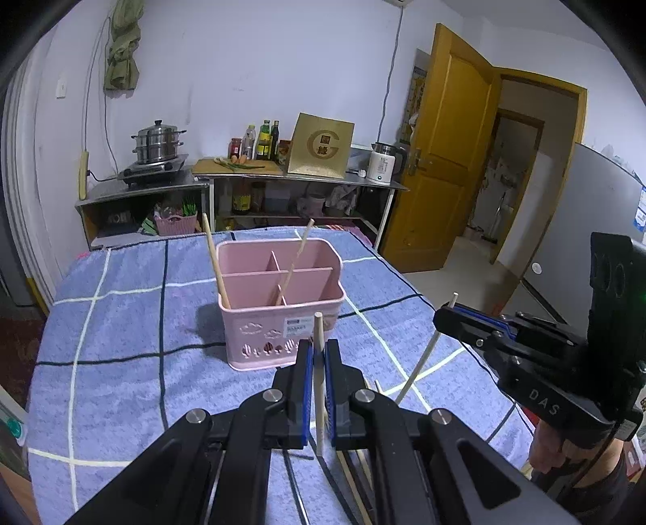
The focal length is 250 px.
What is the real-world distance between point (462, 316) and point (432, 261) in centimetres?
211.4

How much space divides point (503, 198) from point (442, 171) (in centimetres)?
282.6

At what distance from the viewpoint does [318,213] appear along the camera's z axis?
1617 millimetres

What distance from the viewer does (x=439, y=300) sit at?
1.75 metres

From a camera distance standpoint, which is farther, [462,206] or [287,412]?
[462,206]

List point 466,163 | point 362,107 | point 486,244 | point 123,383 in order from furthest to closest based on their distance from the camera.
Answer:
point 486,244
point 466,163
point 362,107
point 123,383

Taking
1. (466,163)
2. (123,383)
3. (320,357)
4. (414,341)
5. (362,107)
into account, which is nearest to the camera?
(320,357)

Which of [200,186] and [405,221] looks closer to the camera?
[200,186]

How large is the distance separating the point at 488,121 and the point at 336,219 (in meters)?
1.51

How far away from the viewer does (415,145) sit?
1.29 meters

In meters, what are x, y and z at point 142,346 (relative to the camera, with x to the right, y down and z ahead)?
(-0.263, 0.094, 0.289)

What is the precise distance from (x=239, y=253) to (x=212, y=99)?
1412 mm

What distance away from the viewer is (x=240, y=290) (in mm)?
283

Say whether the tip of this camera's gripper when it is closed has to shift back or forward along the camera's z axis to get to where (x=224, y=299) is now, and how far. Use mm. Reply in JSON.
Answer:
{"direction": "forward", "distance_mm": 131}

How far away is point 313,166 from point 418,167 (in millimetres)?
722

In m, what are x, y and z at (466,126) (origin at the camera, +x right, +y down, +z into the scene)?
(1.047, -1.116, 1.283)

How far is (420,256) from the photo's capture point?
6.288ft

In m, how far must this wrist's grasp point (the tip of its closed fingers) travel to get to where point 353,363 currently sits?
0.23

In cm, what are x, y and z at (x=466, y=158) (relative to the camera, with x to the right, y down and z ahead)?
(110.6, -94.1, 146.3)

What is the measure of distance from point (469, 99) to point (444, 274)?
1.56m

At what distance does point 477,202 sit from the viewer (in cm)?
299.7

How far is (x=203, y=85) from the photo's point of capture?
3.265ft

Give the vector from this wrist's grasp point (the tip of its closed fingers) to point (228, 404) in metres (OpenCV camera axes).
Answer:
(-0.112, 0.114, 0.131)

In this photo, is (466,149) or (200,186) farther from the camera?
(466,149)

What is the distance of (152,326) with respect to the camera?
0.32 m

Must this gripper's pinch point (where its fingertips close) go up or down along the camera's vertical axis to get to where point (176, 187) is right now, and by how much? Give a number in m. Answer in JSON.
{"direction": "up", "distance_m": 0.460}

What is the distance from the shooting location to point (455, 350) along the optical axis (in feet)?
1.29
